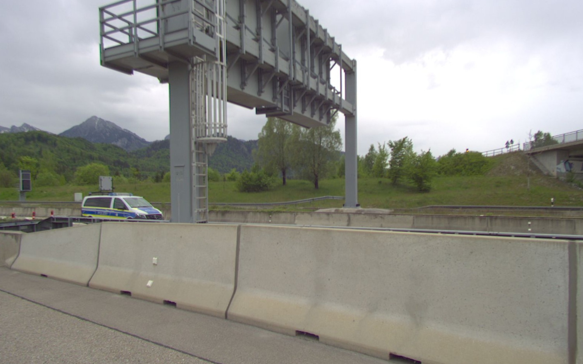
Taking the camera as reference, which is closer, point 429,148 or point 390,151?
point 390,151

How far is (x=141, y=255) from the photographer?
607 centimetres

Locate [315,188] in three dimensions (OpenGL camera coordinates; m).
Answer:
(3.19, -0.83, -52.73)

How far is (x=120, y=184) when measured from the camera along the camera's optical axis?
76701 mm

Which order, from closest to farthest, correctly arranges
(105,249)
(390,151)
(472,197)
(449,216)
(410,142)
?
(105,249) < (449,216) < (472,197) < (390,151) < (410,142)

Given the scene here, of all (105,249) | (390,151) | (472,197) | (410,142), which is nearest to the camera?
(105,249)

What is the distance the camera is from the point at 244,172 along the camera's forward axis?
56289 mm

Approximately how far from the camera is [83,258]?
281 inches

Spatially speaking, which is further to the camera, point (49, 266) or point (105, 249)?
point (49, 266)

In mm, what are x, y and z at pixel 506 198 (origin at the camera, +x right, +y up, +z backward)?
(22452, -1701, -41060)

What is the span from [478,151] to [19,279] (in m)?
66.0

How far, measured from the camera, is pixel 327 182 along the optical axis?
199 ft

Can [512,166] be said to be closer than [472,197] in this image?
No

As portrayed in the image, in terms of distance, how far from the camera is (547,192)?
1630 inches

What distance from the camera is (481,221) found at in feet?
63.9

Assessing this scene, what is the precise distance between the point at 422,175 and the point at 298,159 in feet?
51.5

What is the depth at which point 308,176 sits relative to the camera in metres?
51.2

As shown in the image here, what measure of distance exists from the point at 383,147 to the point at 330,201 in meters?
23.7

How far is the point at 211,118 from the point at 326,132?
41719 millimetres

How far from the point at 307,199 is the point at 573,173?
33634 mm

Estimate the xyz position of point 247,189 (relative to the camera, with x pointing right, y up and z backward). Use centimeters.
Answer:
(-643, -110, -5528)

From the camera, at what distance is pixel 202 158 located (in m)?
9.67

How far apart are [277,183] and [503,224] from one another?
148 feet
